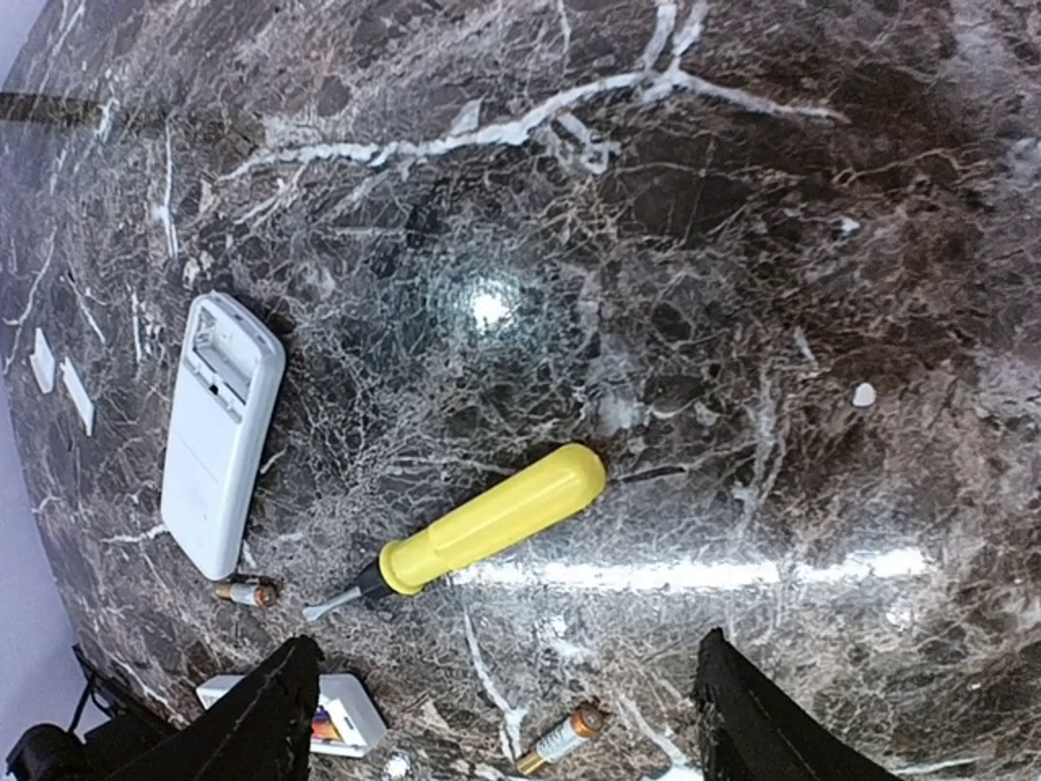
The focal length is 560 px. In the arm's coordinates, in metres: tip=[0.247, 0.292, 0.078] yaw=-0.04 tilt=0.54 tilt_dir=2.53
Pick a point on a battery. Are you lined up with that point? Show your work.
Battery: pixel (583, 724)
Spot straight below the gripper: (614, 538)
Error right in the image ≈ -0.002 m
Error up in the image ≈ -0.066 m
Image right, in the arm's axes = (cos(yaw), sin(yaw)) = (cos(-0.04), sin(-0.04)) = (0.999, -0.040)
Image up, in the arm's axes = (-sin(yaw), cos(yaw)) = (0.040, 0.999)
Move = error right × image right + error up × image up = -0.002 × (0.999, -0.040) + (-0.066) × (0.040, 0.999) = (-0.005, -0.066) m
Goal = tip + move = (0.247, 0.292) + (-0.005, -0.066) = (0.242, 0.226) m
Distance to move = √((-0.005)² + (-0.066)²) = 0.066 m
Lined up (within 0.02 m)? 0.066 ≥ 0.02, so no
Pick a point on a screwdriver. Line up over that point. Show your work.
Screwdriver: pixel (561, 484)
Spot straight below the gripper: (614, 538)
Error right in the image ≈ -0.010 m
Error up in the image ≈ 0.021 m
Image right, in the arm's axes = (cos(yaw), sin(yaw)) = (cos(-0.04), sin(-0.04)) = (0.999, -0.040)
Image up, in the arm's axes = (-sin(yaw), cos(yaw)) = (0.040, 0.999)
Move = error right × image right + error up × image up = -0.010 × (0.999, -0.040) + 0.021 × (0.040, 0.999) = (-0.009, 0.021) m
Goal = tip + move = (0.247, 0.292) + (-0.009, 0.021) = (0.238, 0.313) m
Distance to move = √((-0.009)² + 0.021²) = 0.023 m
Lined up already (within 0.02 m)? 0.023 ≥ 0.02, so no
